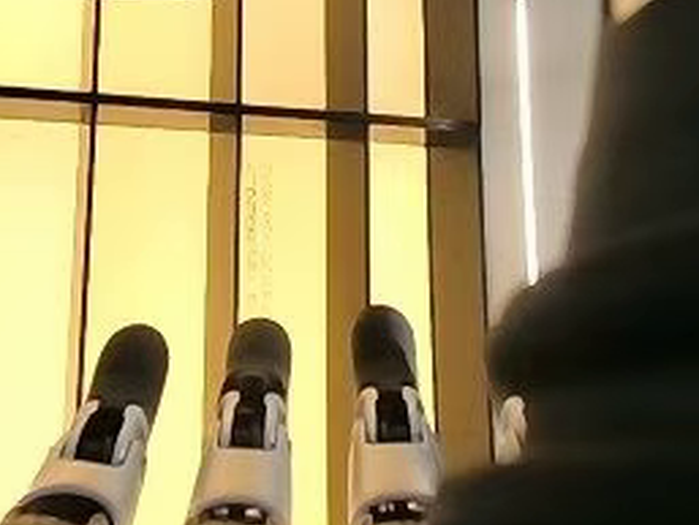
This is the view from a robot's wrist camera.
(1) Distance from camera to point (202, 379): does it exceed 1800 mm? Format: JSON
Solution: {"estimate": false}
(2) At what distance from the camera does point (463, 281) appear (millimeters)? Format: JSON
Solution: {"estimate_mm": 1023}
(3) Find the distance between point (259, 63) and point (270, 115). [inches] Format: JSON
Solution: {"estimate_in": 2.5}
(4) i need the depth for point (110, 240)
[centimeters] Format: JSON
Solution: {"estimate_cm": 86.6}
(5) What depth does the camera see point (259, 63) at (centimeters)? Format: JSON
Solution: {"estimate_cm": 94.6}
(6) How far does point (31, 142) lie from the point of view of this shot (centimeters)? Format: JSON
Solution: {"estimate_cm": 82.5}
